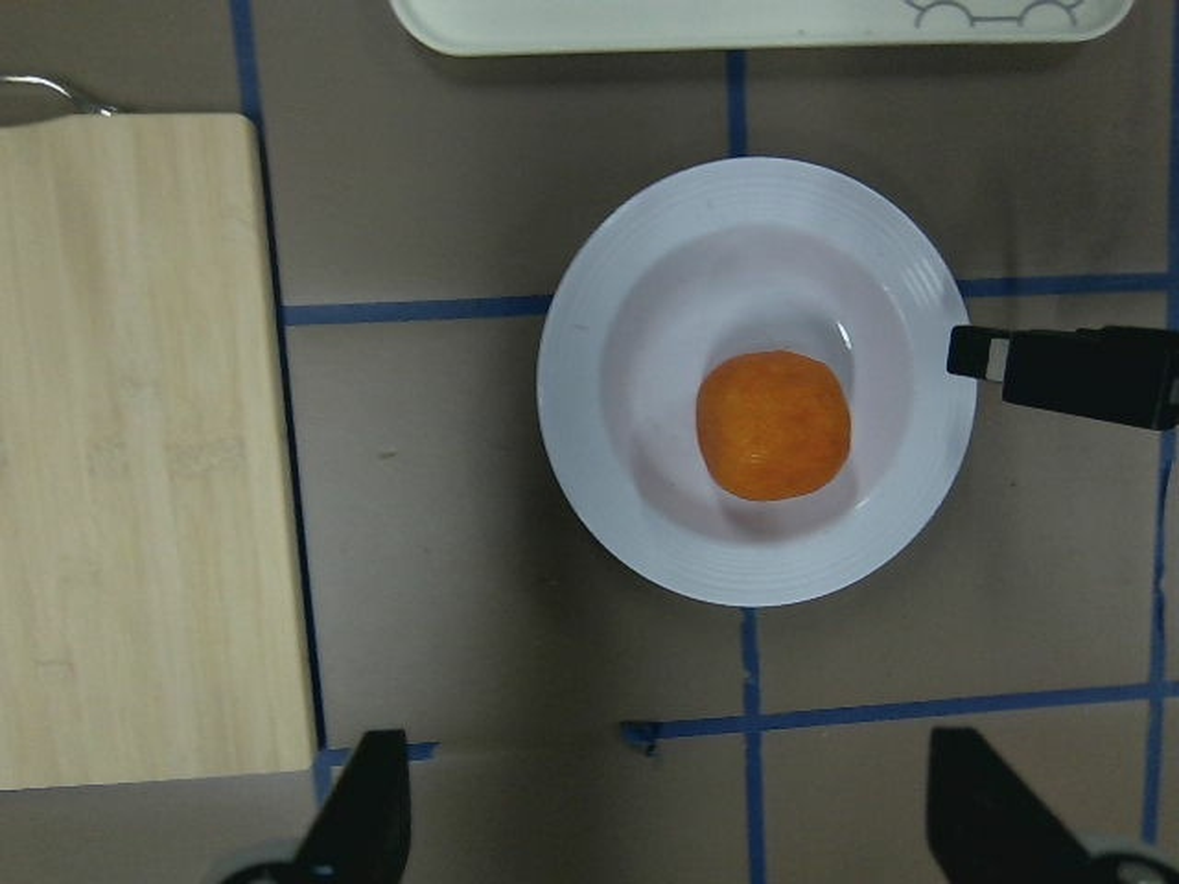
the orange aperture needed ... 7.4 cm
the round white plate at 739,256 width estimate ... 22.2 cm
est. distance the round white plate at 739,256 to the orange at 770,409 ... 8.6 cm
